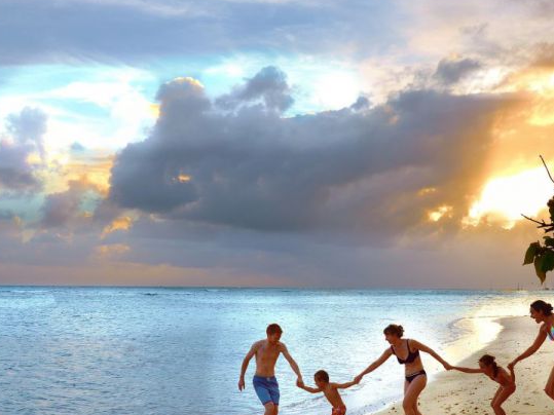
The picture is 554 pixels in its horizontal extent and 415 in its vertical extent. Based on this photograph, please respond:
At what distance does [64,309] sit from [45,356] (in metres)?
52.3

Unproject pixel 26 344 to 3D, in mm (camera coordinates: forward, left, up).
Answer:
(32862, 12518, -6868)

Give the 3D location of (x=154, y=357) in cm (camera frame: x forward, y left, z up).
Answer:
(2653, 497, -614)

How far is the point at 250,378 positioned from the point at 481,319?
32.7 meters

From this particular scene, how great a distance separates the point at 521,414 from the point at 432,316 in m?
46.2

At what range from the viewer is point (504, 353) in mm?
23209

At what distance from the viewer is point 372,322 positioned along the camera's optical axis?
5021 centimetres

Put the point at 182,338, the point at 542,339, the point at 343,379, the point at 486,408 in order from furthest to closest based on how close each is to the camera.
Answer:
the point at 182,338 > the point at 343,379 > the point at 486,408 > the point at 542,339

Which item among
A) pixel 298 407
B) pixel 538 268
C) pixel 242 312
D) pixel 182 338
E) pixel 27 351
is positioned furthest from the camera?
pixel 242 312

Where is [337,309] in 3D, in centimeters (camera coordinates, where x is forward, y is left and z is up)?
(7825, -739, -1245)

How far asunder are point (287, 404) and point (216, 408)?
1.79 meters

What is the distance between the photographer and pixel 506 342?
2830 centimetres

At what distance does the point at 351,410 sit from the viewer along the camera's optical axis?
15079 millimetres

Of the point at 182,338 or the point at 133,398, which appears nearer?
the point at 133,398

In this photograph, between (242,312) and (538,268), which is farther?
(242,312)

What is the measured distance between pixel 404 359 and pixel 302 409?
19.9 feet

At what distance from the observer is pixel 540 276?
5135 millimetres

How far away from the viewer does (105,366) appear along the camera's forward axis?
79.3 ft

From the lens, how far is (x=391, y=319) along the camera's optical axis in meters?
52.7

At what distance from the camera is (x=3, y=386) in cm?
1974

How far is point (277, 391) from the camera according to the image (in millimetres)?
11284

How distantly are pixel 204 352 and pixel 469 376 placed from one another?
1366cm

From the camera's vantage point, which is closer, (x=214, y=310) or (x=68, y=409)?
(x=68, y=409)
